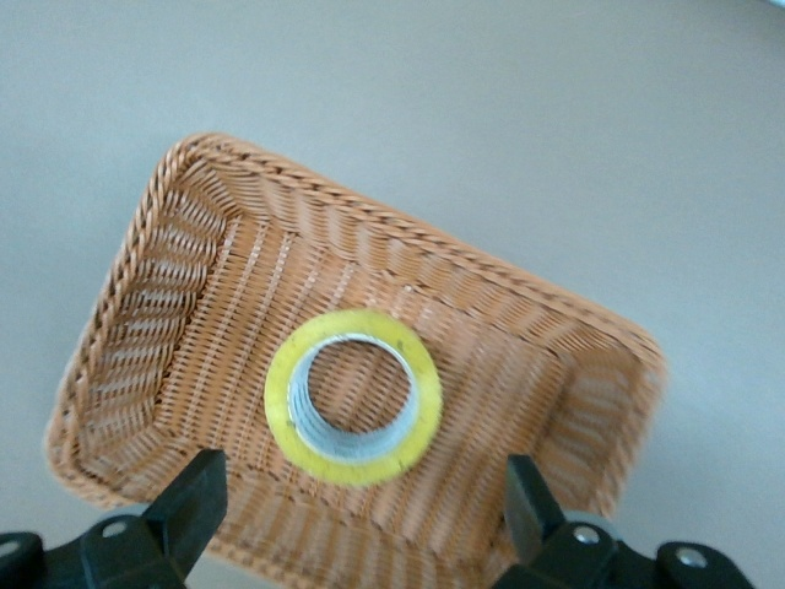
[request] Approach-axis distance from fingertips to the brown basket at pixel (243, 246), please. [centimeters] A rough figure will do. Tell me briefly.
[reply] Roughly 19 cm ahead of the tips.
[request] How big is the gap between the gripper tips and the tape at pixel (334, 454)? [centimeters] A rough figure will do. Tell me briefly.
[reply] roughly 16 cm
[request] How far apart sideways are the gripper tips and the brown basket at pixel (243, 246), and in what direction? [centimeters] A rough figure will do. Tell me briefly.
[reply] 10 cm left, more or less.
